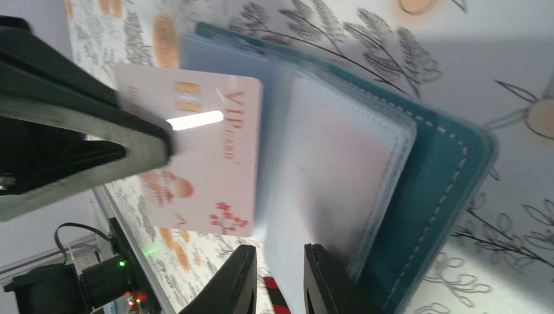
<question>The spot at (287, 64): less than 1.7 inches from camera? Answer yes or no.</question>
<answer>No.</answer>
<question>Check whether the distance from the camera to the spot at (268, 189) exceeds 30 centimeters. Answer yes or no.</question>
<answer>No.</answer>
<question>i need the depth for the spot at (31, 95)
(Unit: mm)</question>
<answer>93 millimeters.</answer>
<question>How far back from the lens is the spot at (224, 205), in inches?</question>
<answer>Around 5.0 inches.</answer>
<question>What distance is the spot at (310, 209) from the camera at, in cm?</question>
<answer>The camera is 9.9 centimeters from the spot at (310, 209).</answer>
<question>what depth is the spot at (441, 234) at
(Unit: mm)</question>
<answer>The spot at (441, 234) sits about 69 millimeters away.</answer>
